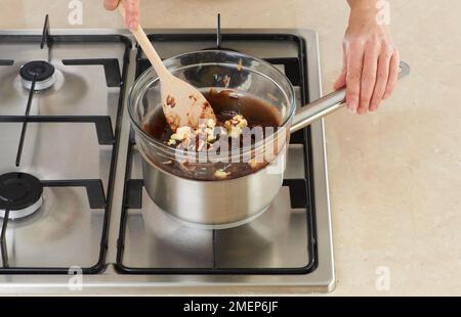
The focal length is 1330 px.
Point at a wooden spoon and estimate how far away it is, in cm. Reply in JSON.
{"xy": [174, 89], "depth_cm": 165.8}
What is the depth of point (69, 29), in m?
1.910
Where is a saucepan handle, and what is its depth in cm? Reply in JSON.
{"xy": [328, 105], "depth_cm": 162.2}
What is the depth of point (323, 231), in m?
1.639
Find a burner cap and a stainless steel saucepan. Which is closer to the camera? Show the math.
Burner cap: at (39, 73), depth ≈ 181.6 cm
Stainless steel saucepan: at (246, 185), depth ≈ 158.5 cm
Compare the depths: 158.5 < 181.6
Closer to the camera: stainless steel saucepan
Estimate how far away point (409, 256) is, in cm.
163.1
